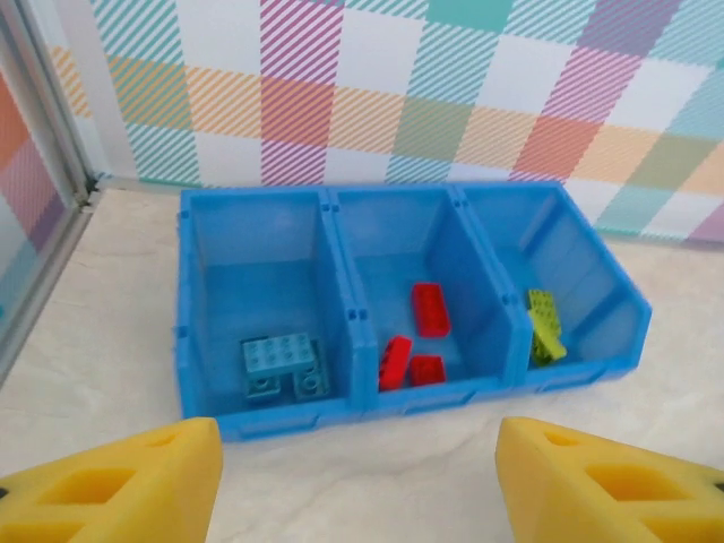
If the light blue lego at (279, 355) were mistakenly moved to exactly where the red lego at (428, 302) is, would it shift to the left or right?
right

Suppose the light blue lego at (279, 355) was the goal and the gripper had been traveling to the left as the camera sees it. Has it stopped short or overshot?
stopped short

